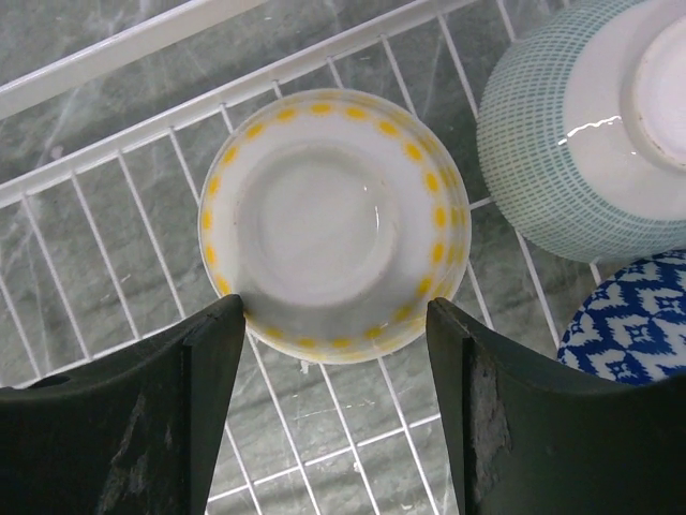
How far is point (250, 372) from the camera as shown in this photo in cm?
24.4

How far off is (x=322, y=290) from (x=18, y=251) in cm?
21.4

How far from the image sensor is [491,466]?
0.267 ft

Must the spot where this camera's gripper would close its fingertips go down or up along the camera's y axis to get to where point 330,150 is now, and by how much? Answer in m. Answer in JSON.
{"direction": "up", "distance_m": 0.050}

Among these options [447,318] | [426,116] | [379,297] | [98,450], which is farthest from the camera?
[426,116]

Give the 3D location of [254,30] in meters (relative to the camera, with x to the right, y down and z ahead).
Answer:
(-0.054, -0.125, 0.233)

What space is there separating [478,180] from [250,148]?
13.8 centimetres

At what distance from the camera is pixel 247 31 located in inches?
9.18

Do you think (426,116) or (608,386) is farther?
(426,116)

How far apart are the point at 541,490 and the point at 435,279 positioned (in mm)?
80

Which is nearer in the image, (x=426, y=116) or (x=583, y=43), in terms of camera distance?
(x=583, y=43)

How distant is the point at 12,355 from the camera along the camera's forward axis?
0.250 m

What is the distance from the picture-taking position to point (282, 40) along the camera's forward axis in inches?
9.16

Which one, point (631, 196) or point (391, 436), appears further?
point (391, 436)

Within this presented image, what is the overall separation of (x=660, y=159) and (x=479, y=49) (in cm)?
13.1

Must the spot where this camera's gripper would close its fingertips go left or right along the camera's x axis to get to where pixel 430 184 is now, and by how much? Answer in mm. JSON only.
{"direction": "right", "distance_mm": 29}

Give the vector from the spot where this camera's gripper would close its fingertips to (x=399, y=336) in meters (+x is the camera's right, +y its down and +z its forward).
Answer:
(0.020, 0.011, -0.005)

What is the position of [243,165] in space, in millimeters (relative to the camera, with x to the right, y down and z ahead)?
(-36, -30, 141)

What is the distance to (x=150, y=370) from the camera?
83 millimetres

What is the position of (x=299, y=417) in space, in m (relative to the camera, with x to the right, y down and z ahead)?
(-0.030, 0.095, 0.244)

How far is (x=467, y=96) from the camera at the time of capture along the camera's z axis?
226 millimetres

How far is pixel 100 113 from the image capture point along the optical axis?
23.9 centimetres

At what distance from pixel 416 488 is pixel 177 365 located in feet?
0.662

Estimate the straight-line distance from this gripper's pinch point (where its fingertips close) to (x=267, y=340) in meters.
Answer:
0.030

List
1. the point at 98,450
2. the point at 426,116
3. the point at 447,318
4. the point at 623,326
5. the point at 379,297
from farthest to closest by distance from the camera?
the point at 426,116
the point at 623,326
the point at 379,297
the point at 447,318
the point at 98,450

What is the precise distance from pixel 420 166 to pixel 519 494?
0.309 ft

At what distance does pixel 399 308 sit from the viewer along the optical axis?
0.464 feet
